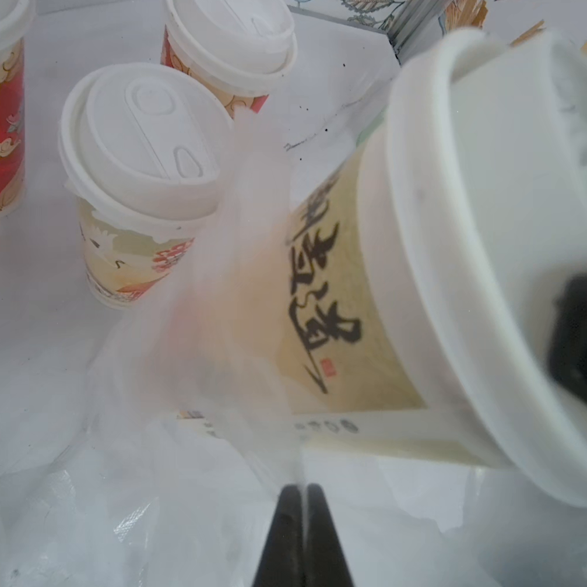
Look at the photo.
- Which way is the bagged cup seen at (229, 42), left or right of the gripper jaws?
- left
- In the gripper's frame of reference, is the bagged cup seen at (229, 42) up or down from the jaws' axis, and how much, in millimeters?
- 104 mm up
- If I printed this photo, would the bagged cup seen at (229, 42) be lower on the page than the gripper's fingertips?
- no
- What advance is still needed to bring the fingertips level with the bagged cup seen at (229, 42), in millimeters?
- 202 mm
